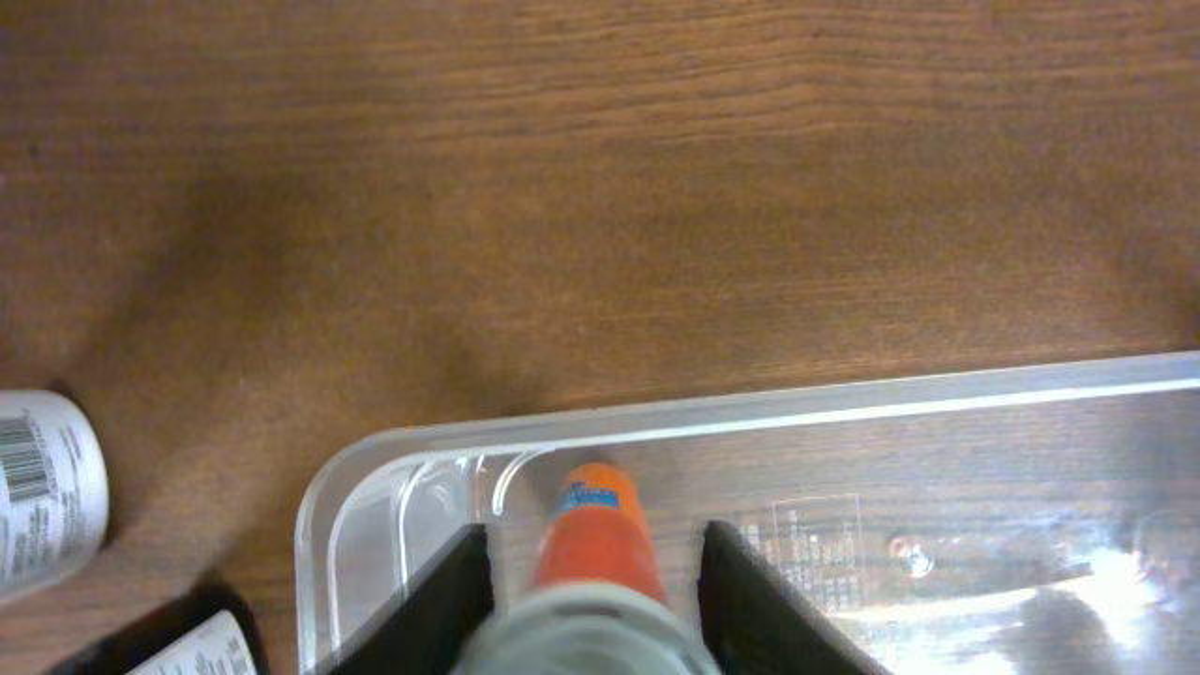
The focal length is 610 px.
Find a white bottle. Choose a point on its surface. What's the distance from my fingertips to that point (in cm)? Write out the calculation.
Where the fingertips would meet: at (595, 554), depth: about 9.5 cm
White bottle: at (51, 462), depth: about 18.9 cm
Forward = object depth - fingertip depth = 18.9 - 9.5 = 9.4 cm
Right of the fingertips: about -17.2 cm
Down from the fingertips: about 0.5 cm
Distance = sqrt(forward^2 + right^2 + down^2) = sqrt(9.4^2 + (-17.2)^2 + 0.5^2) = 19.6 cm
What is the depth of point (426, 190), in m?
0.216
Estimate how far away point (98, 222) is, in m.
0.217
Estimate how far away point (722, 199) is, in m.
0.215
